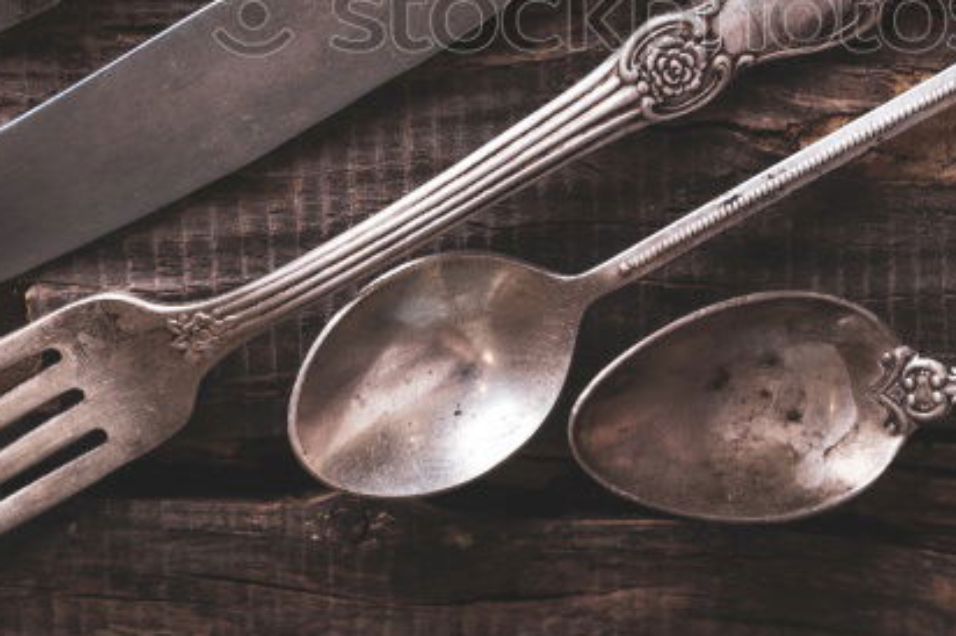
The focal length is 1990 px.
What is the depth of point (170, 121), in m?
0.243
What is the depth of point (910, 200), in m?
0.249
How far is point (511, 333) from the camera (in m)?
0.244
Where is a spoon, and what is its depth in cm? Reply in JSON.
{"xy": [866, 386], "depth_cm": 24.4}
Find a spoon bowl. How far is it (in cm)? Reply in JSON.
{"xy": [743, 412], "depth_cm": 24.5}
